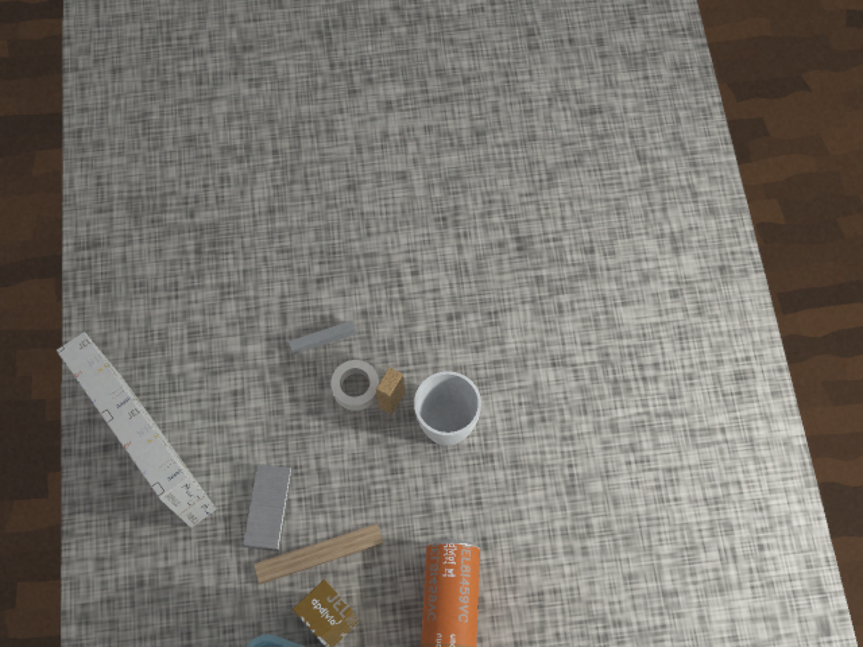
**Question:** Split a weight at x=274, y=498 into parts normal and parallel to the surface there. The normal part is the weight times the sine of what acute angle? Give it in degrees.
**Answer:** 90°

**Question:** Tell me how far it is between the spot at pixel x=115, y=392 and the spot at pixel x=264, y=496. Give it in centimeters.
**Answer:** 19.1 cm

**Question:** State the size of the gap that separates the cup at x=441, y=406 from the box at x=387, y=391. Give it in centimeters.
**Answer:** 2.3 cm

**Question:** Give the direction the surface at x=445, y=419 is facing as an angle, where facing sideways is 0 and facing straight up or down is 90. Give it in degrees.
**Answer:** 90°

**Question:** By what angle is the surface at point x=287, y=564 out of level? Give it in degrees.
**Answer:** 1°

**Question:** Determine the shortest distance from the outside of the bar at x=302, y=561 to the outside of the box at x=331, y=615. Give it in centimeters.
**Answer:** 3.2 cm

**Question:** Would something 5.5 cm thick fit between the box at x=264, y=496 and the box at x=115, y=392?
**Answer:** no

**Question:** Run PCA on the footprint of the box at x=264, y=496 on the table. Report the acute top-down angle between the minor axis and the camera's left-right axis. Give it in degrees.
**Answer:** 7°

